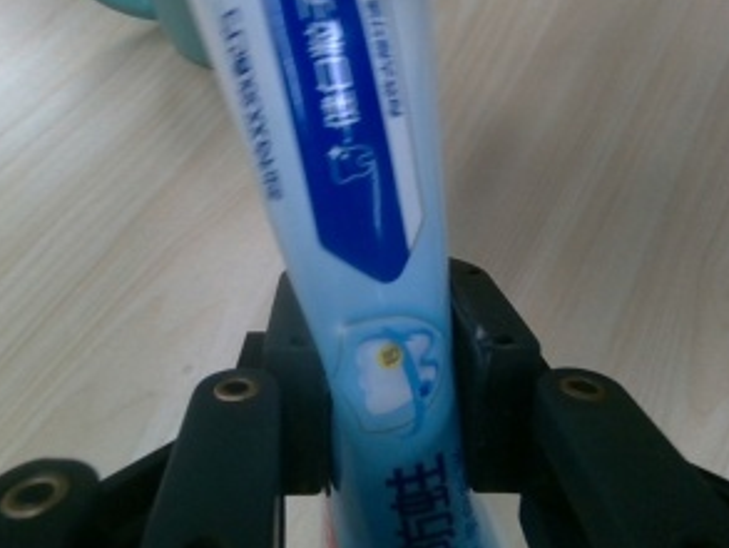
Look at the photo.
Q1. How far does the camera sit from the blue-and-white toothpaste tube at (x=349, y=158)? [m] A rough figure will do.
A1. Approximately 0.07 meters.

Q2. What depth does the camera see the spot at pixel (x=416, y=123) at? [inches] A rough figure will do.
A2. Approximately 3 inches.

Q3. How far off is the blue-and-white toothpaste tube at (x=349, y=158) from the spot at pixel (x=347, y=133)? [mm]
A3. Approximately 3 millimeters.

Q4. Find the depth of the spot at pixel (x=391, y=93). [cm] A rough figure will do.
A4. Approximately 7 centimeters.

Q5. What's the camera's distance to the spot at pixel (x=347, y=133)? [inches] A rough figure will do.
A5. Approximately 3 inches.

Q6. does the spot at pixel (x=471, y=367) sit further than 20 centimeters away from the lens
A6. No.

